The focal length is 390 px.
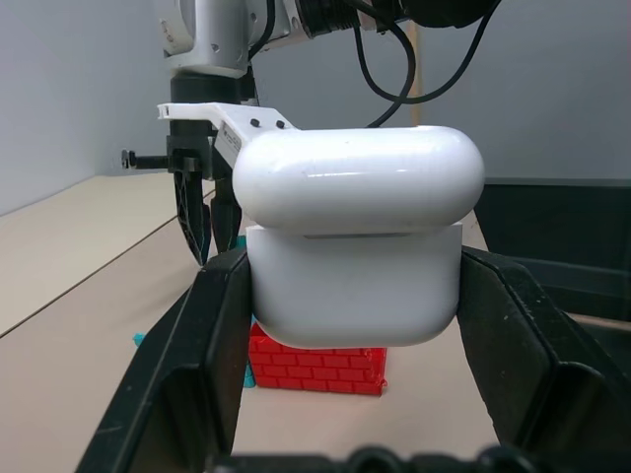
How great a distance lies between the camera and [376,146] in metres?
0.075

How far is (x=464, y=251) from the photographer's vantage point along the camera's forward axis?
9.0 centimetres

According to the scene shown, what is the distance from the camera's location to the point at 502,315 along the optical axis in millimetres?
71

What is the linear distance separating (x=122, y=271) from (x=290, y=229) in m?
0.365

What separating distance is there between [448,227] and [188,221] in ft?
0.730

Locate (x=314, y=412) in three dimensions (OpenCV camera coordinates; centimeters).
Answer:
(0.0, 8.8, 19.3)

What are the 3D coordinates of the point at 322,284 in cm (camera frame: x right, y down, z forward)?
(0.2, 1.0, 8.7)

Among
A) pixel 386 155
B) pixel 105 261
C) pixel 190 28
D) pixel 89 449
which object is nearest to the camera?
pixel 89 449

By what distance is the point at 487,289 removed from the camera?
0.078 meters

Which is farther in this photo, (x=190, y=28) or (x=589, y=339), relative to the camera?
(x=190, y=28)

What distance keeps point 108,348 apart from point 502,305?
0.903 ft

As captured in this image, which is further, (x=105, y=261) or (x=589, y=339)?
(x=105, y=261)

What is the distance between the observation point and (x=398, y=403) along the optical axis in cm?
19.0

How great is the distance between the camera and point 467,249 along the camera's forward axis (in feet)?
0.300

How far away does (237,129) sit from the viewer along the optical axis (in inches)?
8.10

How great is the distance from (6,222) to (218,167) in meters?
0.603

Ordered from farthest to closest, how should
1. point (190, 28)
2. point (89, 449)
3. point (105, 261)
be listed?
point (105, 261) → point (190, 28) → point (89, 449)

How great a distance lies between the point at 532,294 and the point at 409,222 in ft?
0.084

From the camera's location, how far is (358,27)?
28.3 centimetres

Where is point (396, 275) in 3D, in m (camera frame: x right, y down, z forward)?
(0.018, 0.008, 0.086)

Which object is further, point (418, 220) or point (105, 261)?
point (105, 261)

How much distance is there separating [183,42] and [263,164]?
0.199 metres

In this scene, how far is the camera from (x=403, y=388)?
7.80 inches
